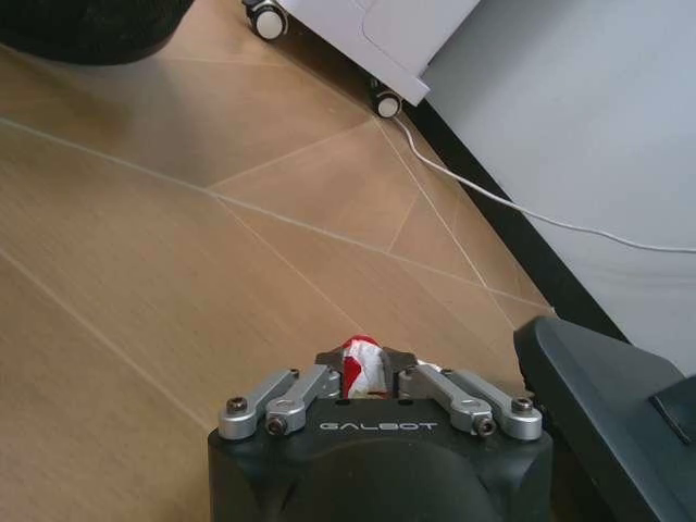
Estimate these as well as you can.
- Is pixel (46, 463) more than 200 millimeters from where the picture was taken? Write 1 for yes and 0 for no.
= 0
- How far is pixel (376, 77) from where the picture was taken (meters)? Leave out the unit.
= 0.838
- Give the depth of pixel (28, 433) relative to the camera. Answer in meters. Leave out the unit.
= 0.144
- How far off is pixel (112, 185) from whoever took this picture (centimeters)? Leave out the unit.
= 24.6
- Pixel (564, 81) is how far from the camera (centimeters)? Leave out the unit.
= 79.8
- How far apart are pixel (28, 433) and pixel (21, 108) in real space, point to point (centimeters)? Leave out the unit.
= 19.0
